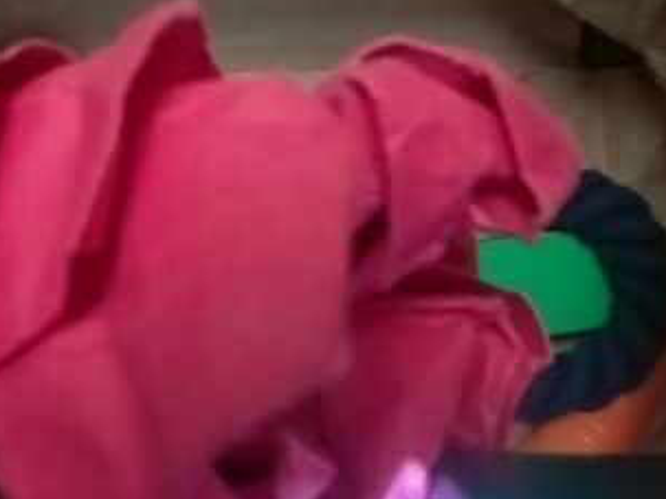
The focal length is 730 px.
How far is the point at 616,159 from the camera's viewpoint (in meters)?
0.228

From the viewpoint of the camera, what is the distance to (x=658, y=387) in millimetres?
206

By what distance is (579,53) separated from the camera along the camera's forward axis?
8.99 inches

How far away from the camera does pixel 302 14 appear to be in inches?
8.75

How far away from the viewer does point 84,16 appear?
0.212 metres
